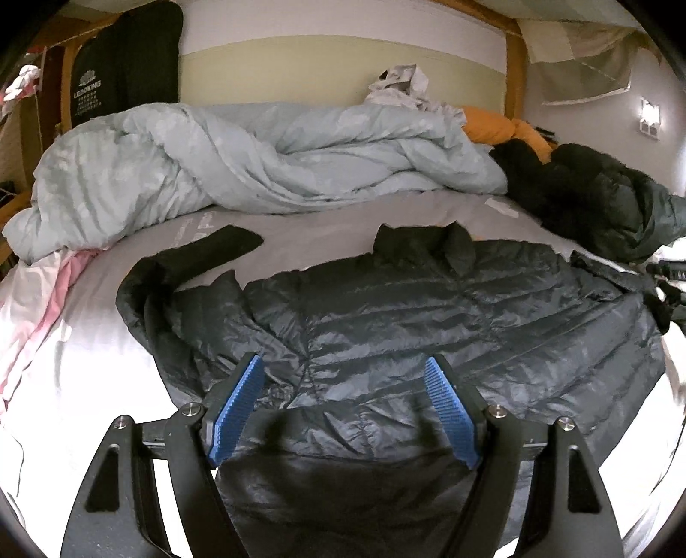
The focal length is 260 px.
Between pixel (x=314, y=360) and pixel (x=413, y=219), the one that comes first in depth is pixel (x=314, y=360).
Along the camera's viewing axis, pixel (x=453, y=288) is 32.0cm out.
Checking pixel (x=426, y=72) against pixel (x=318, y=199), the farther from the camera turns out to be pixel (x=426, y=72).
The image puts pixel (x=530, y=161) at a depth of 68.5cm.
